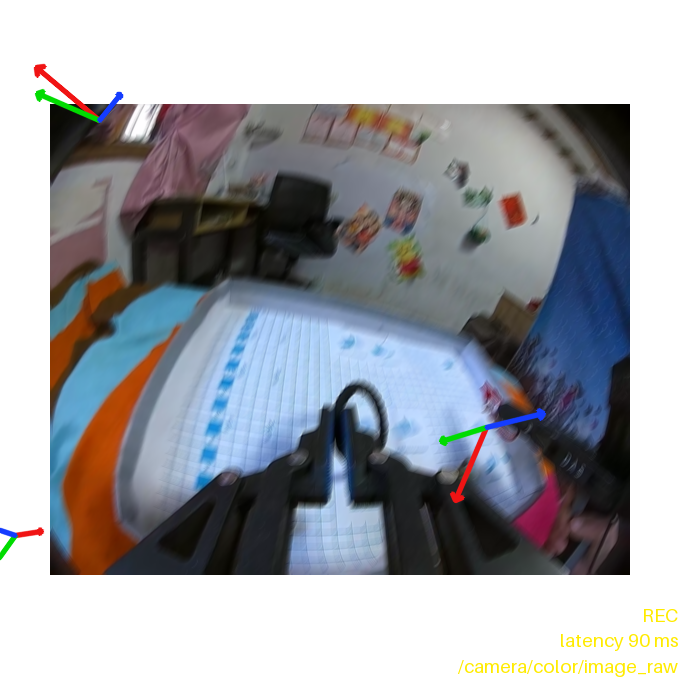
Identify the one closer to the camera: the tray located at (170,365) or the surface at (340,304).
the tray located at (170,365)
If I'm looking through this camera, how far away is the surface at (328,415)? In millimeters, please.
about 112 mm
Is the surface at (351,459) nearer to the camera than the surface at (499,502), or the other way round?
the surface at (351,459)
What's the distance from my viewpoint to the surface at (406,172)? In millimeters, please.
about 1283 mm
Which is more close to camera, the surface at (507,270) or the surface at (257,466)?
the surface at (257,466)
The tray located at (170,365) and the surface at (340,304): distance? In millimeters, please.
about 186 mm
